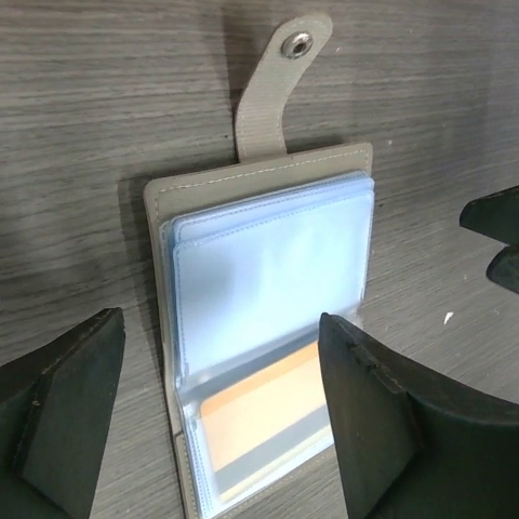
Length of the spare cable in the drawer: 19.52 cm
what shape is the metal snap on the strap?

round, like a ring

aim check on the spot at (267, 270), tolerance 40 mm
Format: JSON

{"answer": true}

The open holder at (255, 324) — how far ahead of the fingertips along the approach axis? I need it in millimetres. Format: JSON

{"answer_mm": 16}

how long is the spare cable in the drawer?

The spare cable in the drawer is 19.52 cm long.

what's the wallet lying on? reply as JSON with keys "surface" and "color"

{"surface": "wood-grain tabletop or floor", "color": "grey-brown"}

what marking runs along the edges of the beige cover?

a line of stitching

